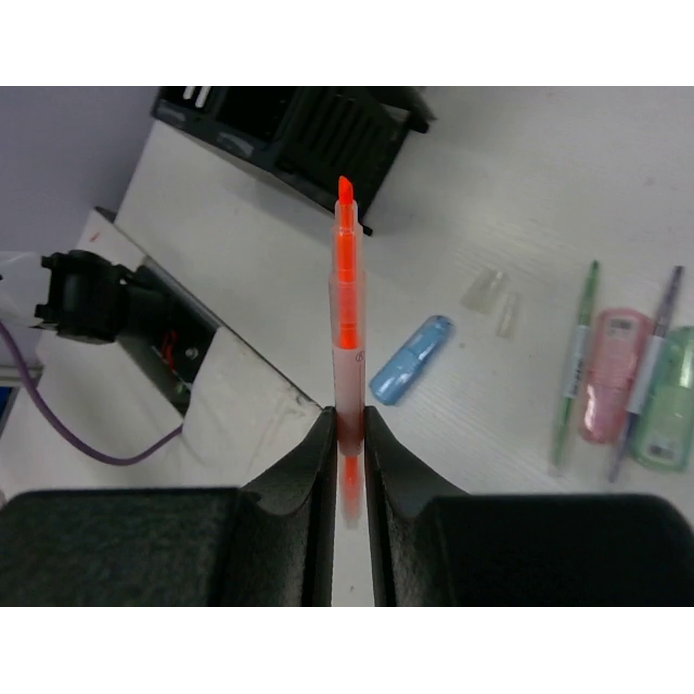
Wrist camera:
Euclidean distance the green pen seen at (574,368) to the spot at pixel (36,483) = 79.8 cm.
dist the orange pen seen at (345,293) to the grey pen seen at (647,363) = 23.6 cm.
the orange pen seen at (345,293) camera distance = 11.5 cm.
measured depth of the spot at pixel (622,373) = 26.1 cm.
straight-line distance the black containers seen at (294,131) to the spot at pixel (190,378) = 31.1 cm.
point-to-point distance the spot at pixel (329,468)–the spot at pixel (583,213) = 28.8 cm.
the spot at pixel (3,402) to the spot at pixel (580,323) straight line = 112.0 cm.
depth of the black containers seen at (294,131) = 28.3 cm.
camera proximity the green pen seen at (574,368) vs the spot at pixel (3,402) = The green pen seen at (574,368).
